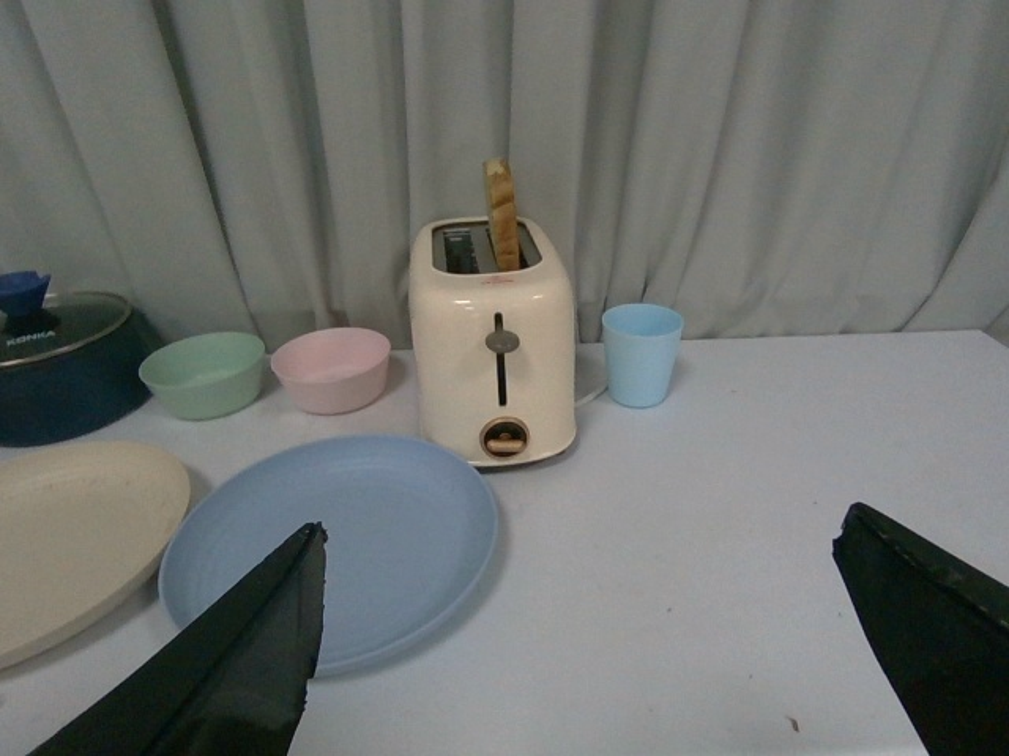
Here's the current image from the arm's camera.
Can you estimate how wide the cream toaster actually is? Report lengths in millimetres. 128 mm
